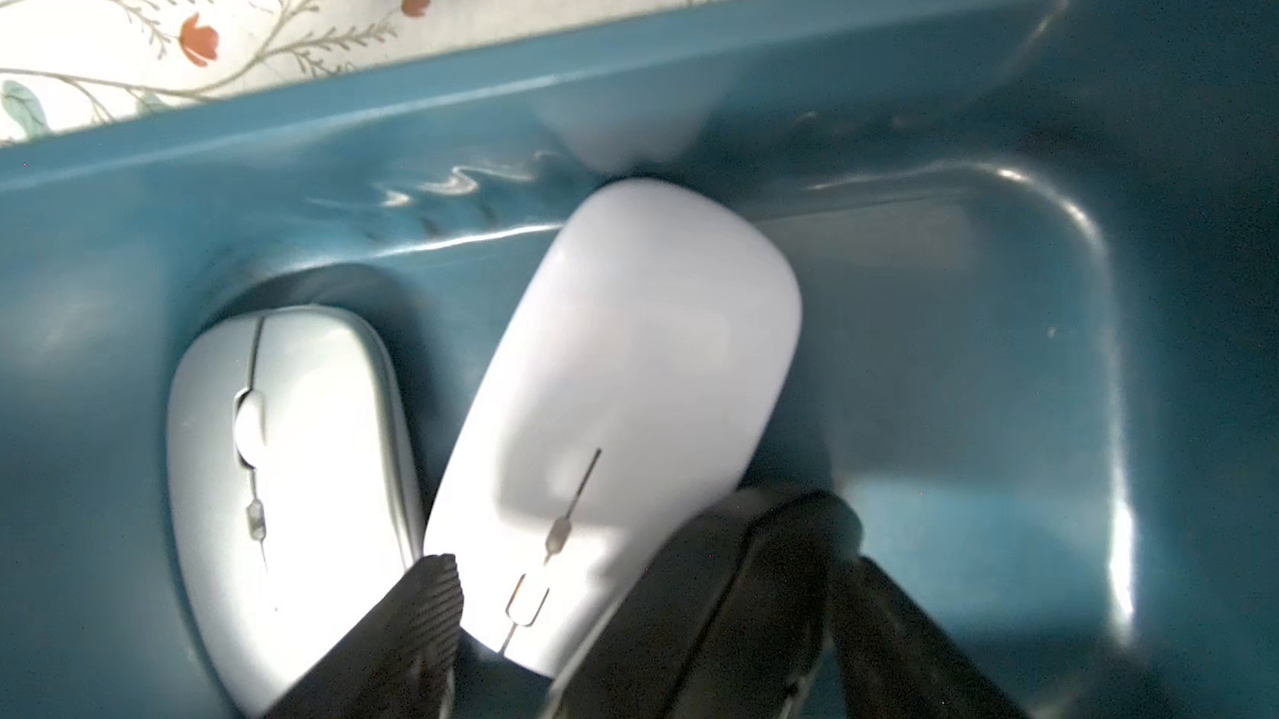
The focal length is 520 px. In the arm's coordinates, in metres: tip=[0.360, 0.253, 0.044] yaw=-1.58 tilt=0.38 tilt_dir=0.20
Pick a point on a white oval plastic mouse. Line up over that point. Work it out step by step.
White oval plastic mouse: at (292, 479)
Going straight down, the gripper lands at: (655, 584)
Offset right in the image ≈ -0.082 m
Offset up in the image ≈ 0.009 m
Image right, in the arm's axes = (cos(yaw), sin(yaw)) = (cos(-1.58), sin(-1.58)) = (-0.009, -1.000)
Image up, in the arm's axes = (-sin(yaw), cos(yaw)) = (1.000, -0.009)
Move = offset right · image right + offset up · image up = -0.082 · (-0.009, -1.000) + 0.009 · (1.000, -0.009) = (0.010, 0.082) m
New position = tip + move = (0.360, 0.253) + (0.010, 0.082) = (0.370, 0.335) m
Distance to move = √(0.010² + 0.082²) = 0.083 m
Already lined up (within 0.02 m)? 0.083 ≥ 0.02, so no
